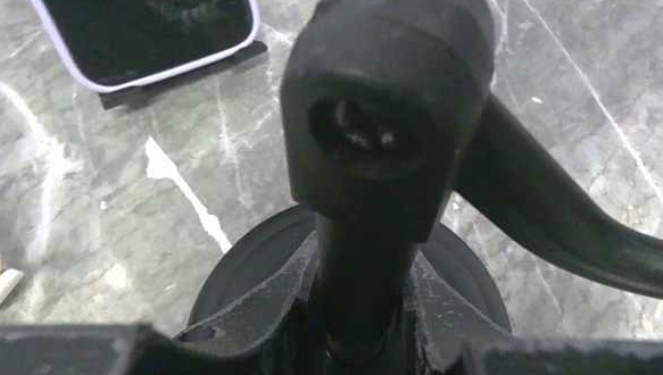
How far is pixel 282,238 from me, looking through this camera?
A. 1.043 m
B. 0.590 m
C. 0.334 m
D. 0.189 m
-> D
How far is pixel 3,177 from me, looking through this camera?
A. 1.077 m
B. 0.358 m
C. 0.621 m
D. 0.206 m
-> D
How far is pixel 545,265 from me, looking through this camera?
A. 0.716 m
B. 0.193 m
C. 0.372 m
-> B
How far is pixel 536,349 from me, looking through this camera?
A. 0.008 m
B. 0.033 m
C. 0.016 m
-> B
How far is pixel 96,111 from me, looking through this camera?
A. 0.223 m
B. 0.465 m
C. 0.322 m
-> A
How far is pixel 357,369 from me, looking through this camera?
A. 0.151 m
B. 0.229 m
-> A
